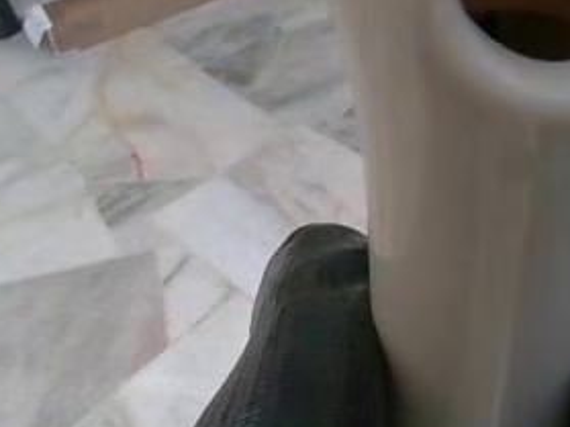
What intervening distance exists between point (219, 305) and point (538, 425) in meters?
1.08

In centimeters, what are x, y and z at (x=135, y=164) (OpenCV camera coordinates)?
(-23.8, -8.0, 141.0)

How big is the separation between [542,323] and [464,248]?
0.01 meters

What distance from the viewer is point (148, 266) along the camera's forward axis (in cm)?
123.0

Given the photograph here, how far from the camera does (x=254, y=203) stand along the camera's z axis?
127.6cm

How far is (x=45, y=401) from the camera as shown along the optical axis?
1.09 metres

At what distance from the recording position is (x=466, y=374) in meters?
0.07

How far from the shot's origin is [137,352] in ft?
3.66

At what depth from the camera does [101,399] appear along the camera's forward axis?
107.5 centimetres

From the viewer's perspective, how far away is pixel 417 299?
0.07 metres

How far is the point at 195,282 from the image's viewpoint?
46.66 inches

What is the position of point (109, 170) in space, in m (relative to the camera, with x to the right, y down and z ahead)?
(-0.281, -0.070, 1.411)
